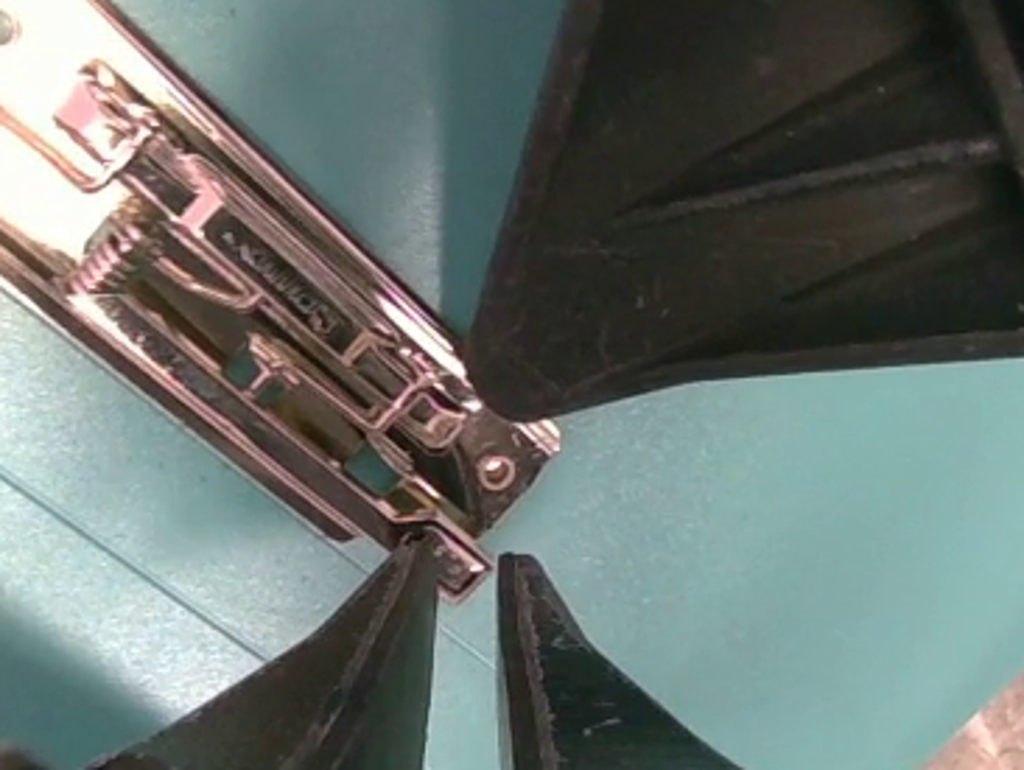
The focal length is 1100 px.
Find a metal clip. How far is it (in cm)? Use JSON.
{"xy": [34, 133], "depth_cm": 13.2}
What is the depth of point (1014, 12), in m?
0.09
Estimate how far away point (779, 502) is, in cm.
18.0
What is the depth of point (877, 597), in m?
0.19
